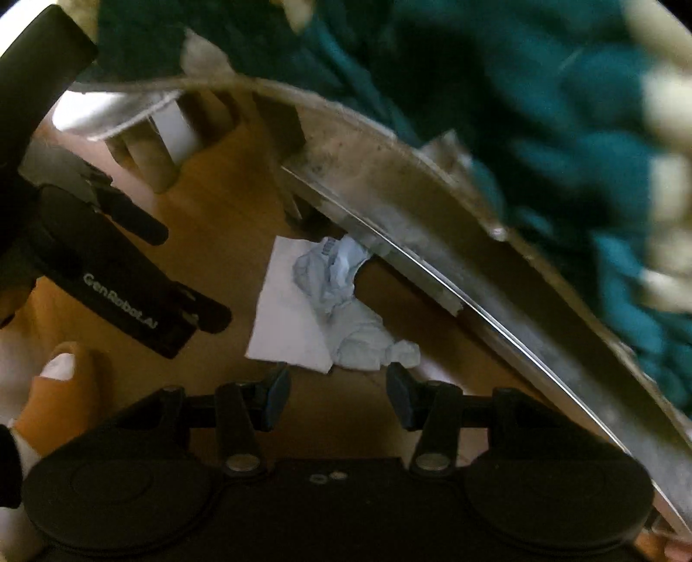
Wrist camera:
The spot at <74, 349> lies at roughly 28.9 centimeters from the camera.
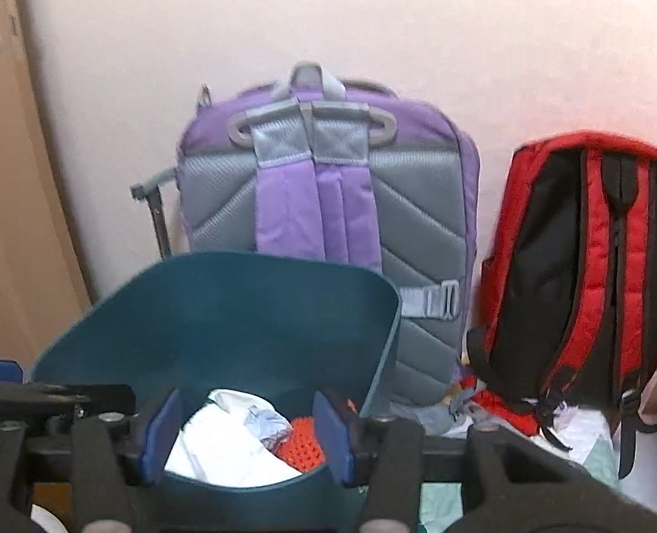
The spot at <424, 83> lies at roughly 55.2 centimeters from the camera.
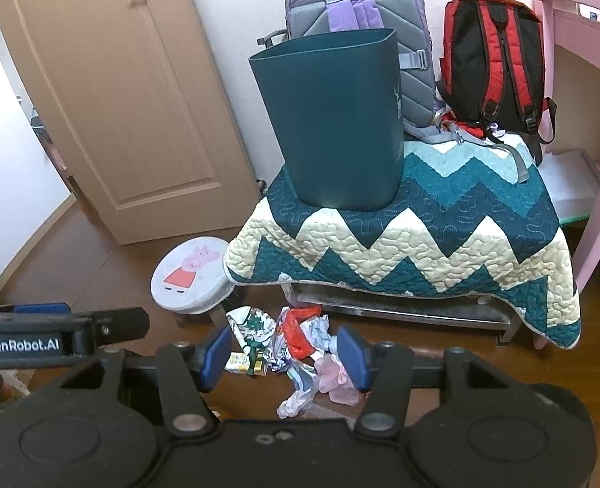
The spot at <304, 300> lies at roughly 80.0 centimeters from the camera.
